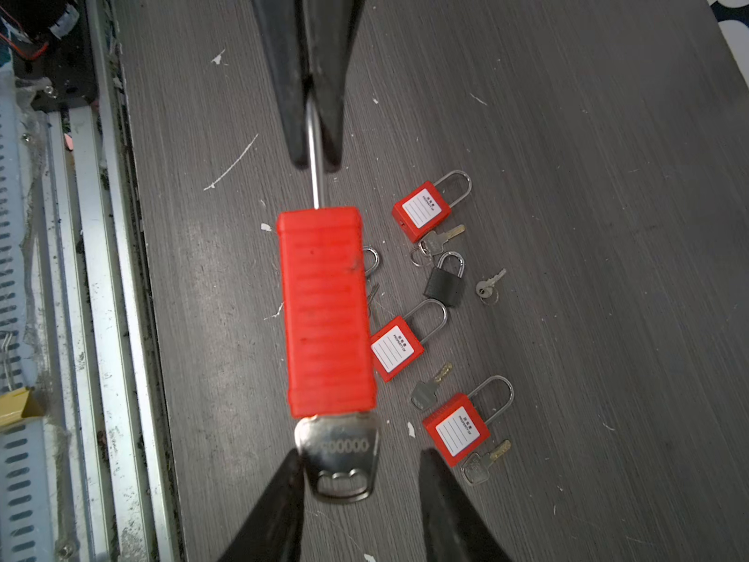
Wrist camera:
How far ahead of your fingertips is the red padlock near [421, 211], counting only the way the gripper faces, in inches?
9.6
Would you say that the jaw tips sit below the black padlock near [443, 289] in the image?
yes
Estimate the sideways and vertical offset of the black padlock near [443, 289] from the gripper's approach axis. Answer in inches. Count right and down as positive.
(3.1, 2.2)
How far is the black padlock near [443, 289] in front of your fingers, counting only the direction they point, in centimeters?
20.7
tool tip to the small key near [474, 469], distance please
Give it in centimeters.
24.3
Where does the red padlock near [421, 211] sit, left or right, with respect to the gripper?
right
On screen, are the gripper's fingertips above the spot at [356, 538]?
yes
